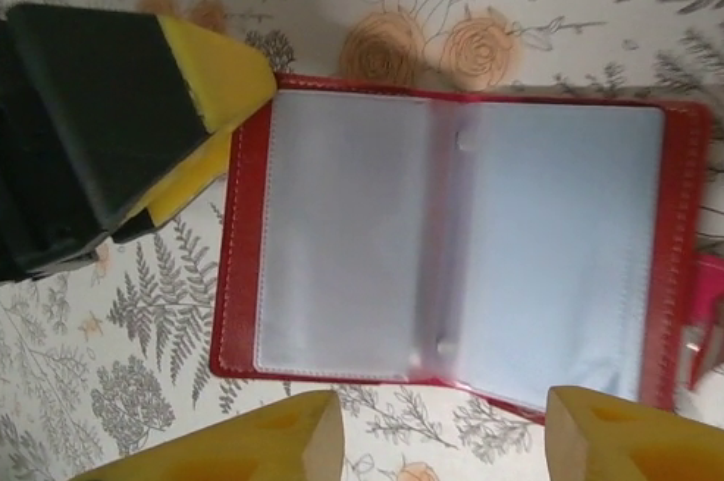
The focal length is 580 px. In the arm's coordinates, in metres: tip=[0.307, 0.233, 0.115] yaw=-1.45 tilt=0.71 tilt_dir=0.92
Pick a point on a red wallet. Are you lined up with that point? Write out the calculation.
Red wallet: at (337, 178)
Spot straight below the gripper: (602, 320)
Offset right in the image ≈ -0.079 m
Offset up in the image ≈ 0.046 m
Image right, in the arm's axes = (cos(yaw), sin(yaw)) = (cos(-1.45), sin(-1.45)) = (0.121, -0.993)
Image up, in the arm's axes = (-sin(yaw), cos(yaw)) = (0.993, 0.121)
Move = offset right × image right + offset up × image up = -0.079 × (0.121, -0.993) + 0.046 × (0.993, 0.121) = (0.036, 0.084) m
New position = tip + move = (0.307, 0.233) + (0.036, 0.084) = (0.343, 0.317) m
Distance to move = √(0.036² + 0.084²) = 0.091 m
Lined up (within 0.02 m)? 0.091 ≥ 0.02, so no
